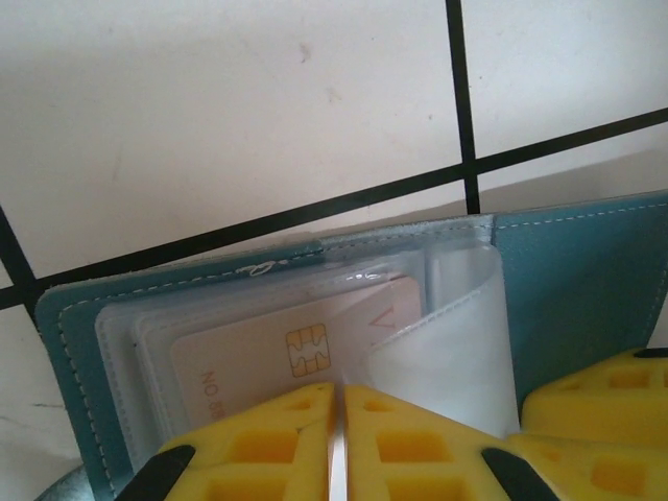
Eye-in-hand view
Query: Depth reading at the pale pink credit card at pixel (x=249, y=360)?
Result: 8.4 cm
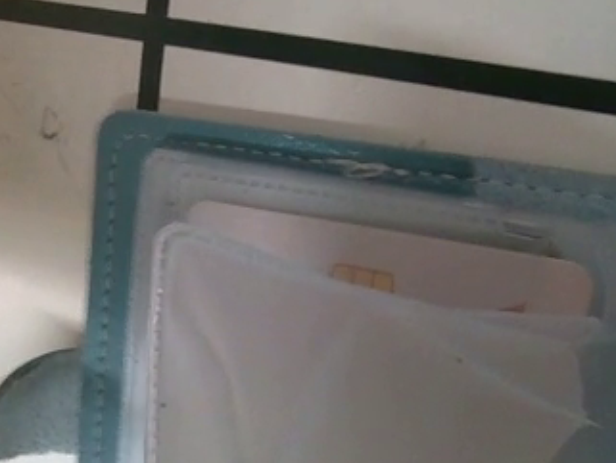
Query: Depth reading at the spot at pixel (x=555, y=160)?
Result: 10.2 cm
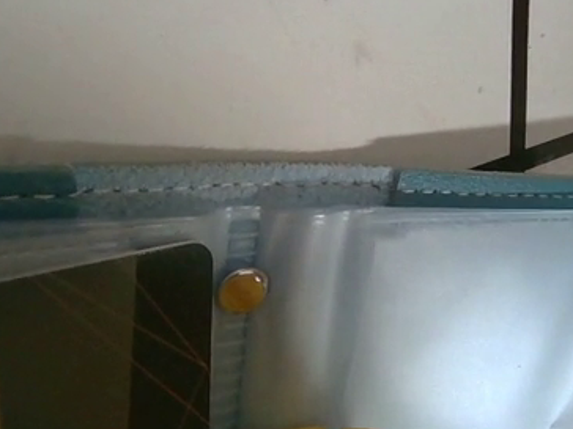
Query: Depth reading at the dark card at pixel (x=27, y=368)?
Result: 6.3 cm
